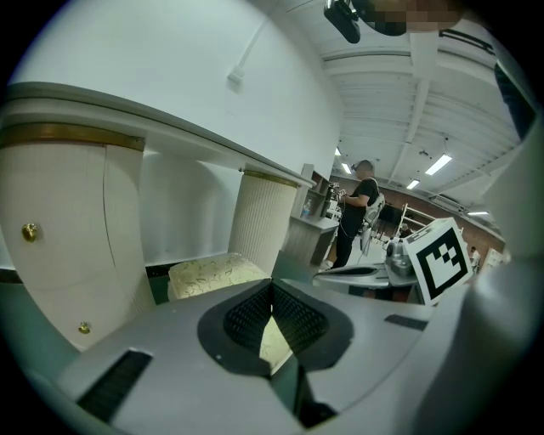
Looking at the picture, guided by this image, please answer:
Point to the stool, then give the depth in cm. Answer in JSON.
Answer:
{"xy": [212, 274], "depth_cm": 31.5}

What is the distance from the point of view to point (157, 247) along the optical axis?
618mm

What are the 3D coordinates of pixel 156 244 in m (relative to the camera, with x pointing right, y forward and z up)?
(-0.685, 0.609, -0.162)

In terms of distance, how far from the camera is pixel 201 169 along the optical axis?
0.68 meters

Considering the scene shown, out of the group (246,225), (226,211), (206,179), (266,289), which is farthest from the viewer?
(226,211)

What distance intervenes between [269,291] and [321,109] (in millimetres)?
2030

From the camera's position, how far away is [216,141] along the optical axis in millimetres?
219

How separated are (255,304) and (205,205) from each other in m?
0.82

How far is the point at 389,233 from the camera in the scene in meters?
4.60

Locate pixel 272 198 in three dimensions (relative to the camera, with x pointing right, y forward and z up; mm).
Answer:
(3, 543, 81)

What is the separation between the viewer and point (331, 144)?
5.897 ft

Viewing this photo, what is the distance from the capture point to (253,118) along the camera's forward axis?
78.4 centimetres

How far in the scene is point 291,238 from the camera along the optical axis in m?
1.58

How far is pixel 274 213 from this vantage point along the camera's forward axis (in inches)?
22.35

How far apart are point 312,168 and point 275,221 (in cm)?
106.4

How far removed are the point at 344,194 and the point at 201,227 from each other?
170.5cm

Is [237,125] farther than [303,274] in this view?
No

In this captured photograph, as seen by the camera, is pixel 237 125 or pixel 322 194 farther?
pixel 322 194
